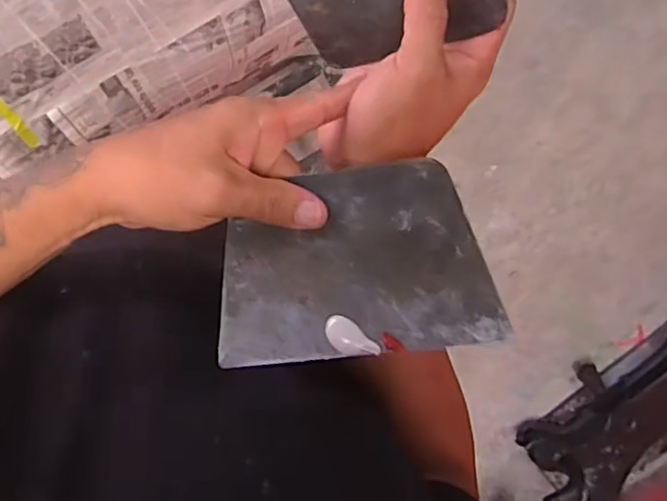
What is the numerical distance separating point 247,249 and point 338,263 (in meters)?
0.05

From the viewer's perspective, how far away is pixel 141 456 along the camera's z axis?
240mm

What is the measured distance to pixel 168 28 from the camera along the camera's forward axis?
2.767 ft

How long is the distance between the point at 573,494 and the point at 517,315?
1.870 ft

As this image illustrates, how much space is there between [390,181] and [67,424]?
0.19m

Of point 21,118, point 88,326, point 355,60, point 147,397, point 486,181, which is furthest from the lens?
point 486,181

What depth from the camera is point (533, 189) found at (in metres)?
1.99

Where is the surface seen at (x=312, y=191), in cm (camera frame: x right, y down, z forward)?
(-1.2, -3.2, 32.2)

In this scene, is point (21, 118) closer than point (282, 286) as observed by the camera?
No

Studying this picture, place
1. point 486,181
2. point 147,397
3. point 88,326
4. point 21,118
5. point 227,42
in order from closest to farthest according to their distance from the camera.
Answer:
point 147,397
point 88,326
point 21,118
point 227,42
point 486,181

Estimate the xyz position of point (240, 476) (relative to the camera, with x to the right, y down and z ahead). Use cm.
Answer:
(-3.7, 8.6, 24.2)

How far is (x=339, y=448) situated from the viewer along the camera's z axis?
284 mm

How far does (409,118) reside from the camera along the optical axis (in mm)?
321

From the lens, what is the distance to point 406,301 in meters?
0.31

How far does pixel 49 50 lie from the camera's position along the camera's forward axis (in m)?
0.74

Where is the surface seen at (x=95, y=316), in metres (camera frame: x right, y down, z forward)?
(-0.124, 0.034, 0.311)

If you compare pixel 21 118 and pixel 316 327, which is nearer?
pixel 316 327

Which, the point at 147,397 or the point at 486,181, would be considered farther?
the point at 486,181

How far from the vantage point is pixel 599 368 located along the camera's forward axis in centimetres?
215.8

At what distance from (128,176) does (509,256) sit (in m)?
1.92

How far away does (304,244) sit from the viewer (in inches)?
12.55

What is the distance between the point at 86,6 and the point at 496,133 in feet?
4.67
